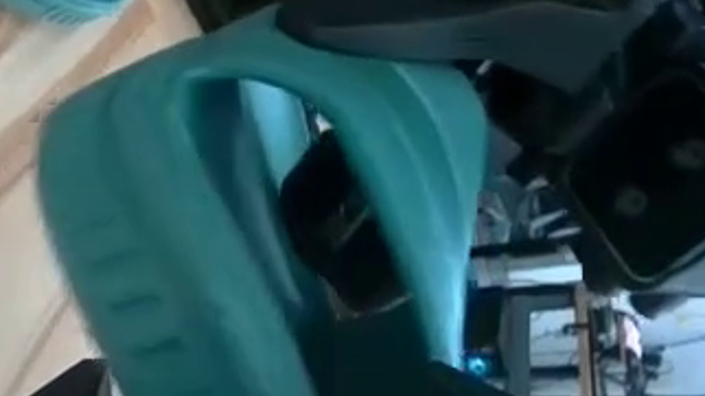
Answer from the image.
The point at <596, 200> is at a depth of 20.2 cm.
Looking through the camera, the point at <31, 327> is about 28.7 cm away.
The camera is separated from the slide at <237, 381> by 9.6 cm.
